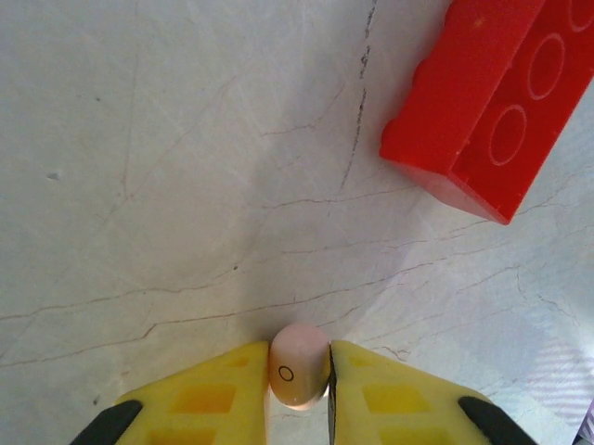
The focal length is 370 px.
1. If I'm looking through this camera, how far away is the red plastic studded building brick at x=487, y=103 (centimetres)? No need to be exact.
8 centimetres
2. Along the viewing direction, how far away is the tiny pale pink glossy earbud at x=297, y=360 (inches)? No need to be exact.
3 inches
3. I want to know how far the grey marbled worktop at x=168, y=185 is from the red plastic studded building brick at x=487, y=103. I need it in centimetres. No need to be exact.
7 centimetres
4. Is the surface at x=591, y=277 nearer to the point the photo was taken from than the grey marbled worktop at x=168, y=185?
no
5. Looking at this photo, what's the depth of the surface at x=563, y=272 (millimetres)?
180 millimetres
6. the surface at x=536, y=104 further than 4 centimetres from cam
yes
